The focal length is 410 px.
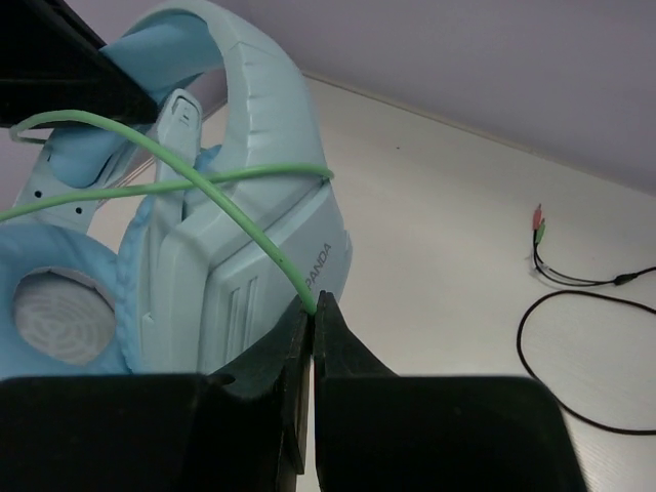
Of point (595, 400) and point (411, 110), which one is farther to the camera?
point (411, 110)

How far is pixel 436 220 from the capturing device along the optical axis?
1.957 ft

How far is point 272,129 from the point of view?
5.89 inches

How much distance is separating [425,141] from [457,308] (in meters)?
0.312

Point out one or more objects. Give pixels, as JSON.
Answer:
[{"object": "thin pale green cable", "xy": [241, 219]}]

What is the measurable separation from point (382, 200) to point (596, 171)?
0.326m

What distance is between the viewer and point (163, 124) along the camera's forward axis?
14.7 cm

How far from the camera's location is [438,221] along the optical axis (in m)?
0.595

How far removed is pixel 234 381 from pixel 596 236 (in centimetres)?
60.9

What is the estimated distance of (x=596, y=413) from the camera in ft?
1.404

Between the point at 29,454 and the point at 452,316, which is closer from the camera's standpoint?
the point at 29,454

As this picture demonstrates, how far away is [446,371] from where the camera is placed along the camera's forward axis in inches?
18.63

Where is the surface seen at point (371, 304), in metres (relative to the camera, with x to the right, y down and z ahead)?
(0.054, 0.074, 0.534)

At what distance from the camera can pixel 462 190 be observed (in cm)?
62.3

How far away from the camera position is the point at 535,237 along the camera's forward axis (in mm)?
556

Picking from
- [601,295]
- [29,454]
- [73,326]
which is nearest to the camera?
[29,454]

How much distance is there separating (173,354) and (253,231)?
0.184 ft

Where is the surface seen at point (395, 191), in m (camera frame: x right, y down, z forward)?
(0.102, -0.091, 0.639)
